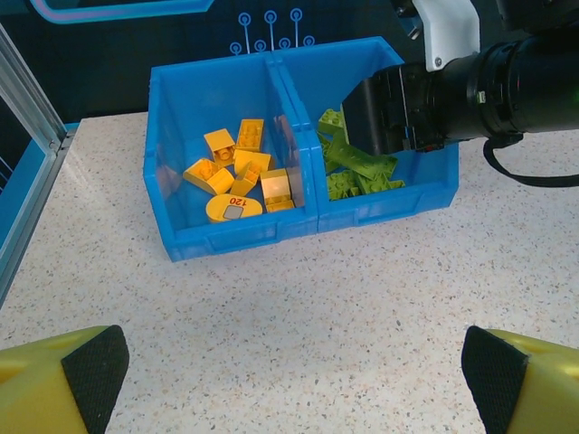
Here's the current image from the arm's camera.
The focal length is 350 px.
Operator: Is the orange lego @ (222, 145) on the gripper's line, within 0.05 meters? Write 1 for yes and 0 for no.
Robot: 0
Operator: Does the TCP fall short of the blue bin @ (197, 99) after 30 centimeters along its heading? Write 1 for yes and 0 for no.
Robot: 1
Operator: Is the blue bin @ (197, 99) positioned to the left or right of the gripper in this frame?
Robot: left
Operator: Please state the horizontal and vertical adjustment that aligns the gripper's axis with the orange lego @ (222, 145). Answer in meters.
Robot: 0.096 to the left / 0.052 down
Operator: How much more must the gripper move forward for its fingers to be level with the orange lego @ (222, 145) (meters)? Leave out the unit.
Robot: 0.379
